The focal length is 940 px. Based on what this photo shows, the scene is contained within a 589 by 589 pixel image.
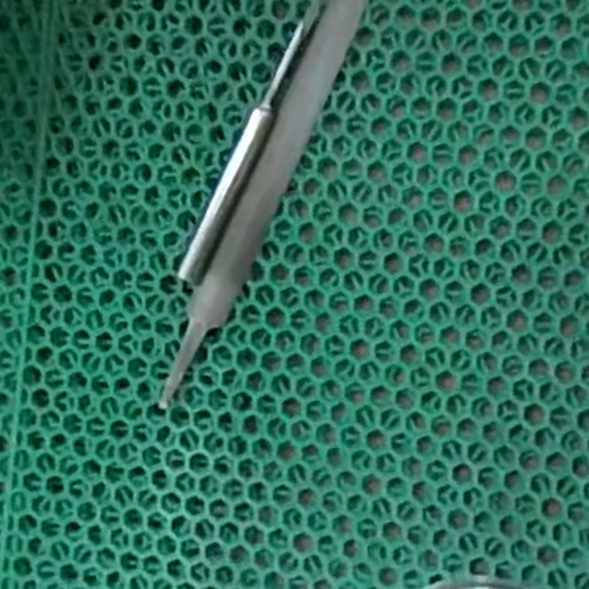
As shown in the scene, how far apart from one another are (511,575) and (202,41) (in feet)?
0.941

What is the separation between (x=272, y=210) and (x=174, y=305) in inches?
2.58

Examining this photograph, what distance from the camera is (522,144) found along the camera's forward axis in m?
0.421

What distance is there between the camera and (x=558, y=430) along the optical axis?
16.49 inches

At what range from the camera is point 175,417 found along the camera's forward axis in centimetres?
45.0

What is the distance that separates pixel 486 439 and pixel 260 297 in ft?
0.408

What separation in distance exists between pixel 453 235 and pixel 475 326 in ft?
0.141

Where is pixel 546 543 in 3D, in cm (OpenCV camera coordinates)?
(11.4, 11.3, 41.9)

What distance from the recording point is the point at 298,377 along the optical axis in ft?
1.452

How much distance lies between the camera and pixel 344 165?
17.17 inches

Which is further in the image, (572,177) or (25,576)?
(25,576)

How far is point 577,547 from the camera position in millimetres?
417

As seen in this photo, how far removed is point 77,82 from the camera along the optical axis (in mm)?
461

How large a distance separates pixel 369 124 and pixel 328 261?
66 millimetres

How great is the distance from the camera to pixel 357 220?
435mm

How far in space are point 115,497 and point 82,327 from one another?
84 mm

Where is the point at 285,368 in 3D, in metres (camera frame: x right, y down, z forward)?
(-0.004, 0.035, 0.443)

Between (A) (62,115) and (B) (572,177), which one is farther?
(A) (62,115)

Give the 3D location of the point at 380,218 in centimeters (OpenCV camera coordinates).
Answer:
(4.0, -3.5, 43.4)

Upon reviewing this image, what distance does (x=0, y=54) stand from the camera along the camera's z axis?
469mm
